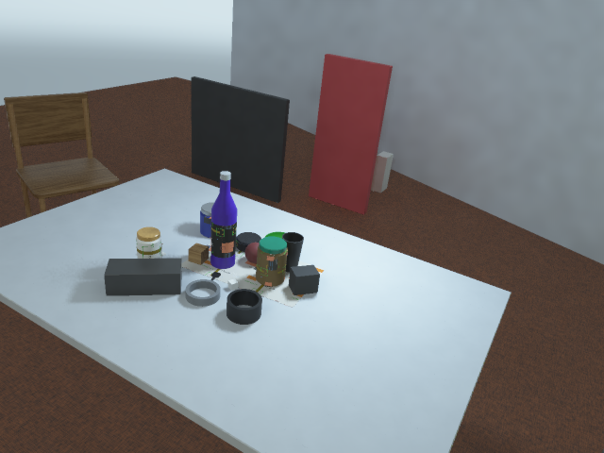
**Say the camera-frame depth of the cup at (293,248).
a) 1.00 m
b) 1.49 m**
b

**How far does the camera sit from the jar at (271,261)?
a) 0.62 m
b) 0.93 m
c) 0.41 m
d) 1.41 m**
d

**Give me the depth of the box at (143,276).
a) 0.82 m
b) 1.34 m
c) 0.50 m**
b

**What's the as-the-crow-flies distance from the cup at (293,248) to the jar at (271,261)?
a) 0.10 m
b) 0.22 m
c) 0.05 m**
a

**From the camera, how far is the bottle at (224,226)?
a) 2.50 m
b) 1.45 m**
b

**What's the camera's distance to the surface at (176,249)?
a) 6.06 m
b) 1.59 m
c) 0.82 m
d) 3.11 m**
b

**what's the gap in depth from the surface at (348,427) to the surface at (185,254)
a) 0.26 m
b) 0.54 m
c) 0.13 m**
b

